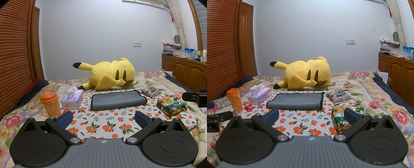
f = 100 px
<question>Along the viewing direction, how far away is the red wrapper at pixel column 249, row 108 (cm)? Round it. Don't use digits.</question>
<answer>Forty-nine centimetres.</answer>
<question>distance from camera to point column 388, row 48 (cm)? Round it. Don't use digits.</question>
<answer>One hundred twenty-five centimetres.</answer>
<question>Check: point column 333, row 109 nearer than 22 centimetres to camera? (yes/no)</question>
<answer>No.</answer>
<question>Estimate how far from the lens point column 321, row 116 is. (Unit: cm) Round it. Don't use digits.</question>
<answer>Forty-three centimetres.</answer>
<question>Is point column 258, row 72 nearer to the camera than point column 305, row 69, or the other way round?</question>
<answer>Point column 305, row 69.</answer>
<question>In the actual world, point column 305, row 69 is how far from the red wrapper at pixel column 249, row 108 (cm)? Round it. Don't use digits.</question>
<answer>Fifty-one centimetres.</answer>
<question>How far away does point column 294, row 63 sit from the point where this was shot (cm)? Round it. Don't use digits.</question>
<answer>Eighty-one centimetres.</answer>
